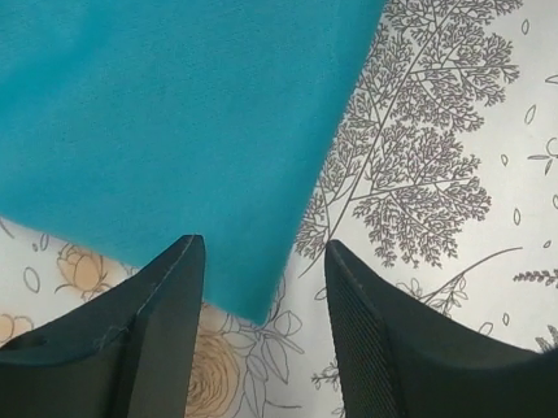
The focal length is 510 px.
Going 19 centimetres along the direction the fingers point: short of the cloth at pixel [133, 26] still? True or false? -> False.
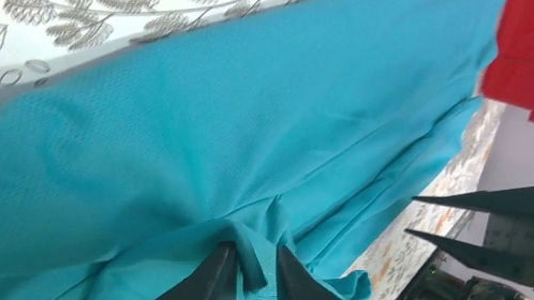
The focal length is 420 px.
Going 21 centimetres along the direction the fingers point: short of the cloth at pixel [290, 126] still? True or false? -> False.
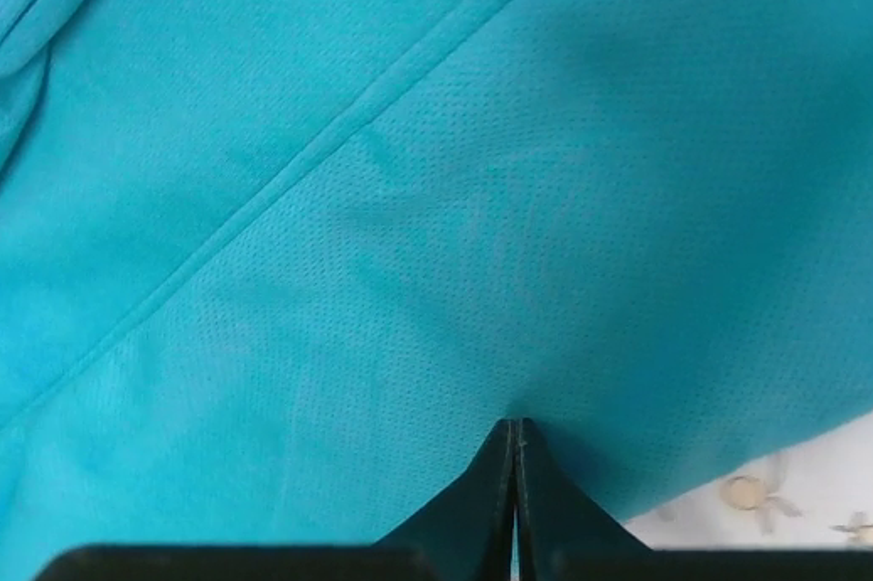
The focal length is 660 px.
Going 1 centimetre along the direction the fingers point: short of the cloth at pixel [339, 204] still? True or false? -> True.
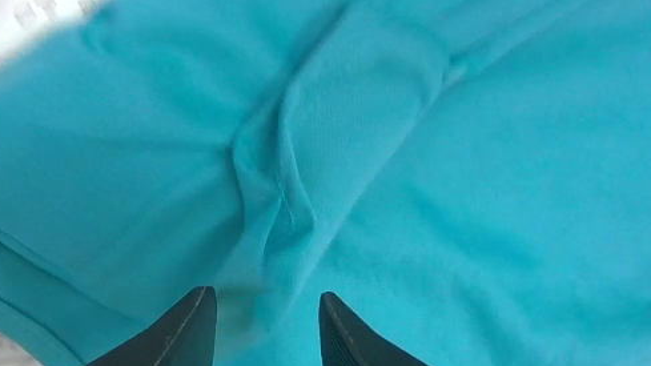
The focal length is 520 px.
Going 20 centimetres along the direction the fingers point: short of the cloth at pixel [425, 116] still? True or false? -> False.
